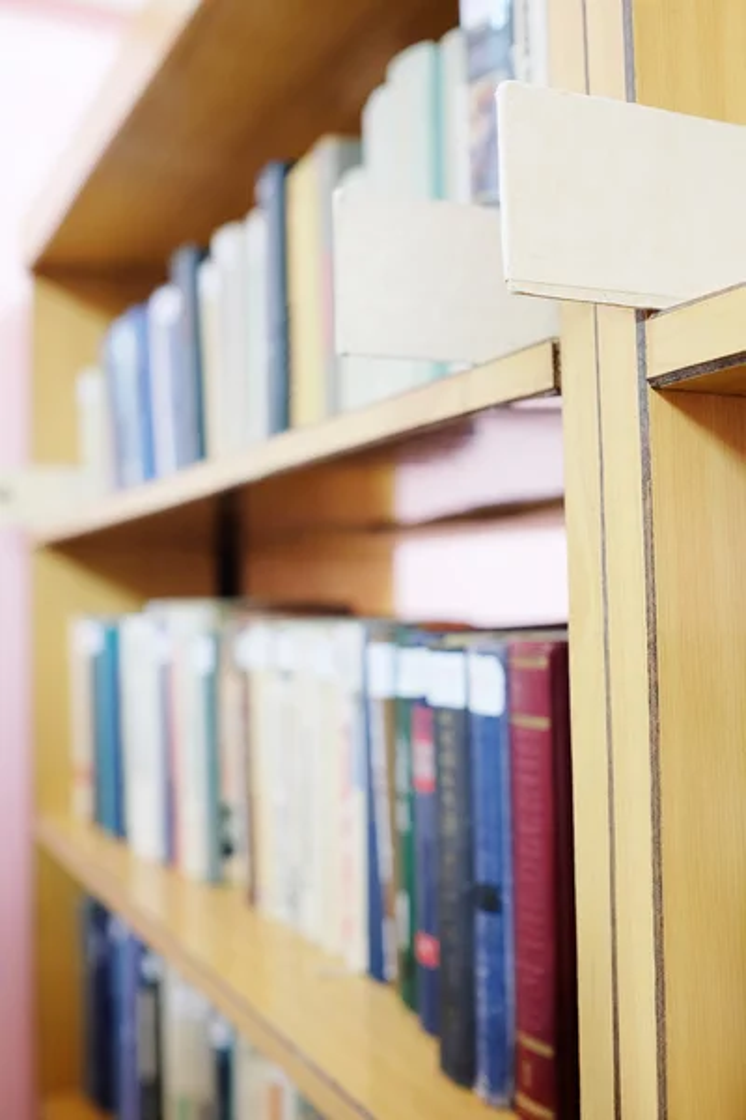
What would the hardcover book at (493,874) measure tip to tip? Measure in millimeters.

approx. 238mm

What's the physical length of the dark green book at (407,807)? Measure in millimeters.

approx. 218mm

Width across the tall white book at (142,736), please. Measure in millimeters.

approx. 34mm

